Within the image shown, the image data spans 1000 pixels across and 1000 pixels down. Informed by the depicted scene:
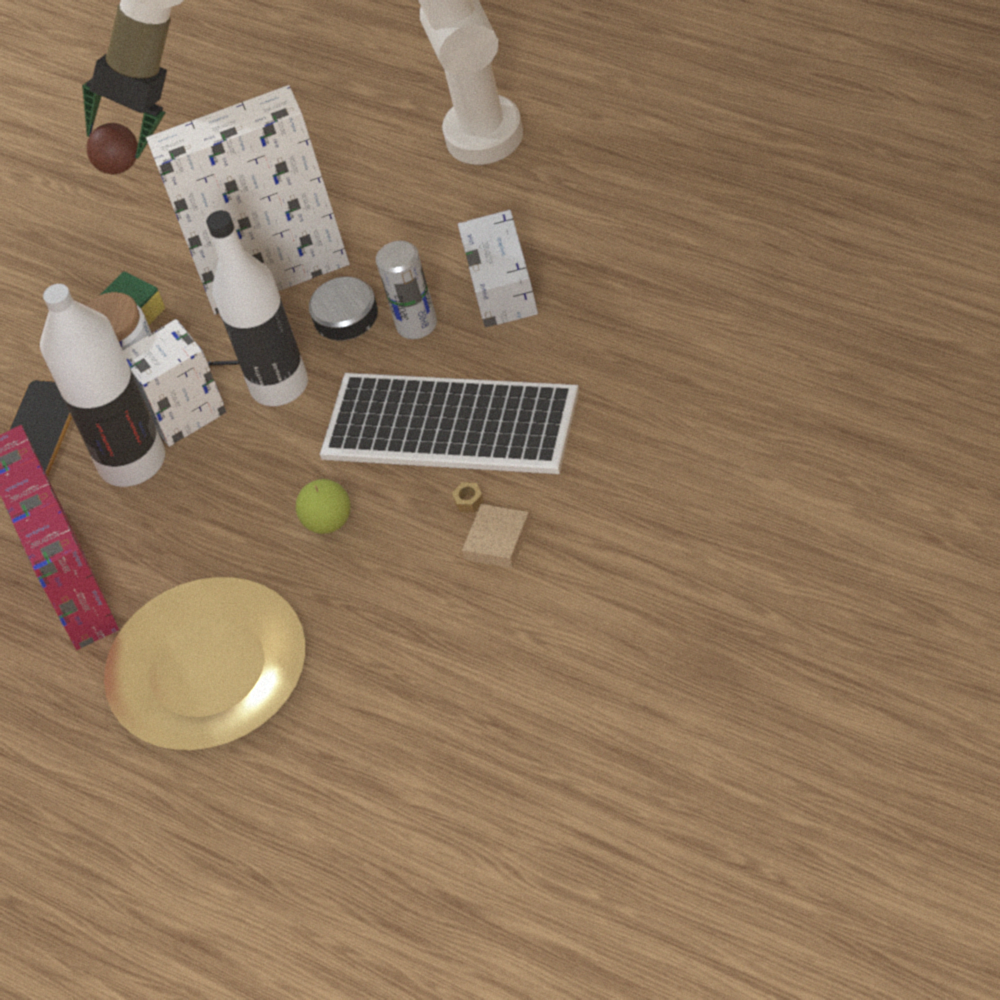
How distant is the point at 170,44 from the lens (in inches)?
145.43

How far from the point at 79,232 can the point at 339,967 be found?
3.957 ft

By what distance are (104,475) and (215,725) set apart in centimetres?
41.7

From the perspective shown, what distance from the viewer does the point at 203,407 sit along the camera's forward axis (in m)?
3.22

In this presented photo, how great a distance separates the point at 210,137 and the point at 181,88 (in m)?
0.51

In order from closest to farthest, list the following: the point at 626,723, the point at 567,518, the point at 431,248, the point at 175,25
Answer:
the point at 626,723
the point at 567,518
the point at 431,248
the point at 175,25

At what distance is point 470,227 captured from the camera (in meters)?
3.28

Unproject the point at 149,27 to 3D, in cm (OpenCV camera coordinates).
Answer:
(-42.8, -57.7, 315.2)

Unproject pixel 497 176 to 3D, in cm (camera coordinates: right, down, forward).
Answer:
(-0.3, -42.9, 342.2)

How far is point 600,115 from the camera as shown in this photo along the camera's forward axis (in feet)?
11.35

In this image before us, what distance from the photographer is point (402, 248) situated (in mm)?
3184

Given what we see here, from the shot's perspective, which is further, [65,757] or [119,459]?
[119,459]

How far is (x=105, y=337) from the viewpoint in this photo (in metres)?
3.03

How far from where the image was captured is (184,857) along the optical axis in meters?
2.86

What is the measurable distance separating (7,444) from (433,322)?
0.56 meters

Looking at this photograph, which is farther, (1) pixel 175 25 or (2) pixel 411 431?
(1) pixel 175 25

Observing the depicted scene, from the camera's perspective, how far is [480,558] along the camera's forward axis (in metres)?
3.03

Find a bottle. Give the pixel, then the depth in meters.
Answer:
[255, 319], 3.116 meters
